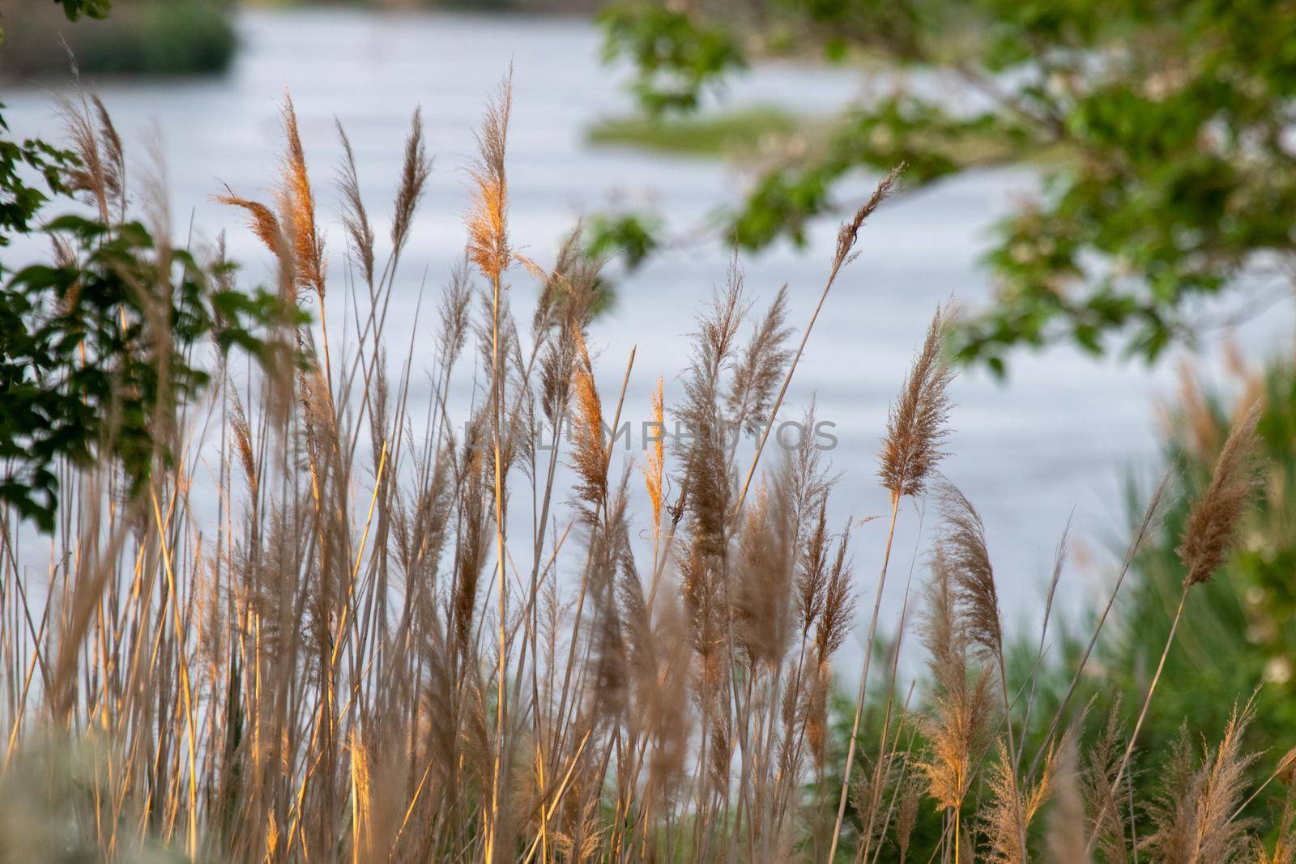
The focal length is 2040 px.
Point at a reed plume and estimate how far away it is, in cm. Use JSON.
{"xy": [919, 416], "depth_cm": 263.8}
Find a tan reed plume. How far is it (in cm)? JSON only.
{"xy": [490, 188], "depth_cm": 265.3}
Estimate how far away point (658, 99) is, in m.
3.466
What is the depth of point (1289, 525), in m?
3.520
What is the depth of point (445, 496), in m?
2.675
